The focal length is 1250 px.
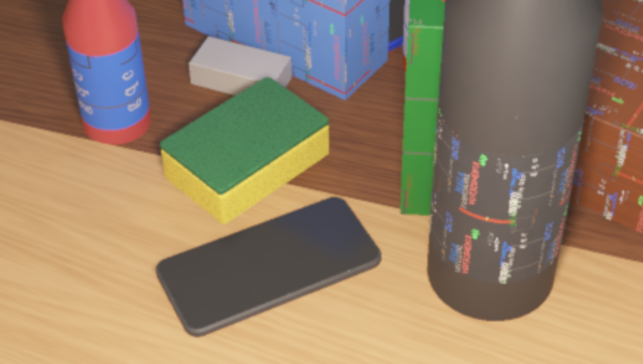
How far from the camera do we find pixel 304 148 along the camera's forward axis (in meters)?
0.913

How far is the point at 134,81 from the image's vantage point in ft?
3.022

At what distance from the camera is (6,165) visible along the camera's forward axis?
939mm

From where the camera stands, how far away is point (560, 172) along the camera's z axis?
74.2cm

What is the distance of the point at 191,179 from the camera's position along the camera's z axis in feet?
2.924

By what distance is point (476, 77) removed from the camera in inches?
27.10

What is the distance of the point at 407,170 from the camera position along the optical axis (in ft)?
2.837

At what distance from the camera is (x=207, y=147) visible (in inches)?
35.30

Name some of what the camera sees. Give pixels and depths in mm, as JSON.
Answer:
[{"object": "phone", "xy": [266, 266], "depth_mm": 856}, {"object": "block", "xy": [237, 66], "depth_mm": 979}, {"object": "bottle", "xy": [104, 53], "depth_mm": 889}]
